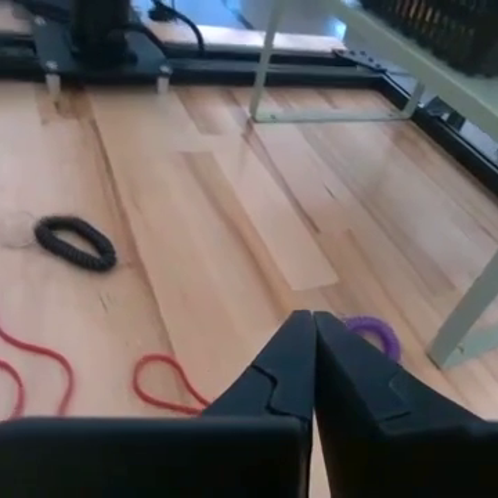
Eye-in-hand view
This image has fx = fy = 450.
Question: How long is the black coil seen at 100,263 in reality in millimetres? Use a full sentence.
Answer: Taking its longest dimension, the black coil seen at 100,263 measures about 60 mm.

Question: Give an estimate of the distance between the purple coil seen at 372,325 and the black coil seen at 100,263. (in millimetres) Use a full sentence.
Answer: The 3D distance between the purple coil seen at 372,325 and the black coil seen at 100,263 comes to 183 mm.

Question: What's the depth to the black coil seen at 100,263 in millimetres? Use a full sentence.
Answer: Looking through the camera, the black coil seen at 100,263 is about 289 mm away.

